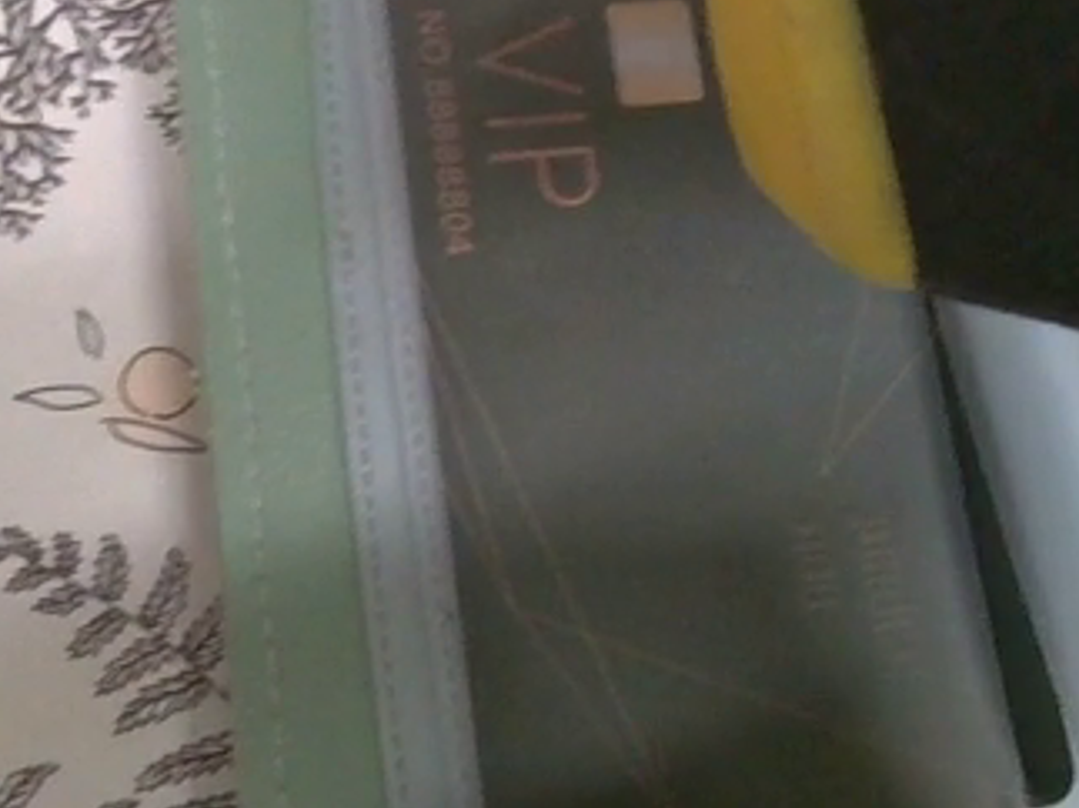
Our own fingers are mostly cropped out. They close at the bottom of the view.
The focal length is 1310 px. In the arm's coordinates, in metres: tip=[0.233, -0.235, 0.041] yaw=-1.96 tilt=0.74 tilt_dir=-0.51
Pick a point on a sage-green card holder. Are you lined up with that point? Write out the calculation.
Sage-green card holder: pixel (639, 669)
Where the gripper would land if lowered straight down: (455, 756)
Error right in the picture ≈ 0.016 m
Error up in the picture ≈ 0.008 m
Picture right, in the arm's axes = (cos(yaw), sin(yaw)) = (cos(-1.96), sin(-1.96)) = (-0.379, -0.925)
Picture up, in the arm's axes = (-sin(yaw), cos(yaw)) = (0.925, -0.379)
Move = error right · picture right + error up · picture up = 0.016 · (-0.379, -0.925) + 0.008 · (0.925, -0.379) = (0.001, -0.018) m
New position = tip + move = (0.233, -0.235) + (0.001, -0.018) = (0.234, -0.253) m
Distance to move = √(0.001² + (-0.018)²) = 0.018 m
Lined up (within 0.02 m)? 0.018 < 0.02, so yes
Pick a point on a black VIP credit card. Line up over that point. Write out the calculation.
Black VIP credit card: pixel (723, 626)
Where the gripper would land if lowered straight down: (455, 756)
Error right in the picture ≈ 0.025 m
Error up in the picture ≈ 0.011 m
Picture right, in the arm's axes = (cos(yaw), sin(yaw)) = (cos(-1.96), sin(-1.96)) = (-0.379, -0.925)
Picture up, in the arm's axes = (-sin(yaw), cos(yaw)) = (0.925, -0.379)
Move = error right · picture right + error up · picture up = 0.025 · (-0.379, -0.925) + 0.011 · (0.925, -0.379) = (0.001, -0.027) m
New position = tip + move = (0.233, -0.235) + (0.001, -0.027) = (0.234, -0.262) m
Distance to move = √(0.001² + (-0.027)²) = 0.027 m
Lined up before moving (within 0.02 m)? 0.027 ≥ 0.02, so no
